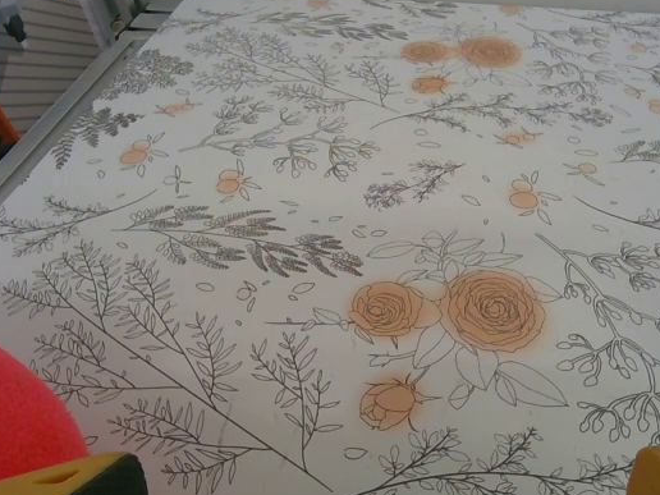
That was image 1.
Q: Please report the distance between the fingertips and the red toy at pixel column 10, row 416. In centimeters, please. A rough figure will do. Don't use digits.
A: eight centimetres
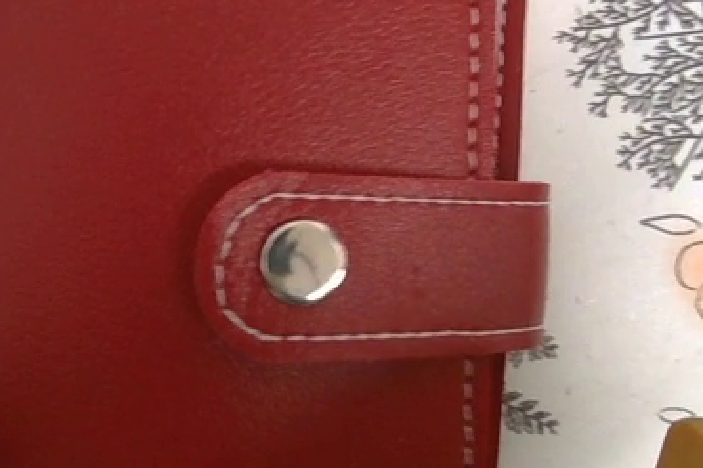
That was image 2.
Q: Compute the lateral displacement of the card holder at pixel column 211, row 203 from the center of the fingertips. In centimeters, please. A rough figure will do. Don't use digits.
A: one centimetre left
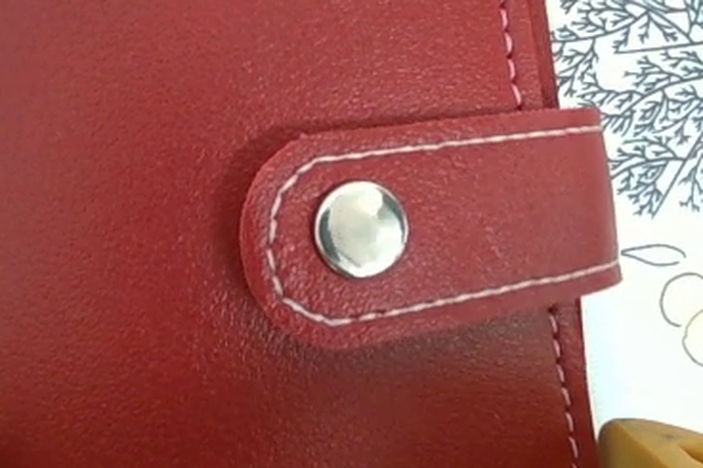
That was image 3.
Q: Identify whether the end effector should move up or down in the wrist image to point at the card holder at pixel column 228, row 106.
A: up
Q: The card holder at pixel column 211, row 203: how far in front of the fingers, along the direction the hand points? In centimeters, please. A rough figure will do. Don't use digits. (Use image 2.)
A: one centimetre
